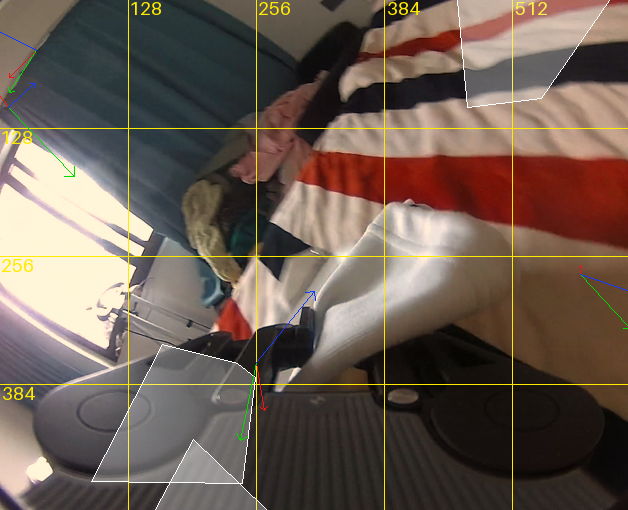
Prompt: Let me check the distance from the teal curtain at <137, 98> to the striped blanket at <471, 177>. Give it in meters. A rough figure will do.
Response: Roughly 1.8 m.

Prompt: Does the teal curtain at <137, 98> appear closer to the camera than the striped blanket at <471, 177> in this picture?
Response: No.

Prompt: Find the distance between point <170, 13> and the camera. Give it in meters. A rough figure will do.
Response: Roughly 1.3 m.

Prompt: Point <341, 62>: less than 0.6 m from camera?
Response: No.

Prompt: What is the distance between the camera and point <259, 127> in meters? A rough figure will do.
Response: Roughly 1.4 m.

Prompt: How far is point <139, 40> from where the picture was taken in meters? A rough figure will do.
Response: Roughly 1.2 m.

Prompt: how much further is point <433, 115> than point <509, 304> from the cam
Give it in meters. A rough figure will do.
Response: Roughly 0.2 m.

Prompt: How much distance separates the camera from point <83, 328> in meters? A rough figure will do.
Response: Roughly 1.5 m.

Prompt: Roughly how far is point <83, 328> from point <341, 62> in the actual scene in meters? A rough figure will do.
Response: Roughly 2.3 m.

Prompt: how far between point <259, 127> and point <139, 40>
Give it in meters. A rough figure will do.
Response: Roughly 1.1 m.

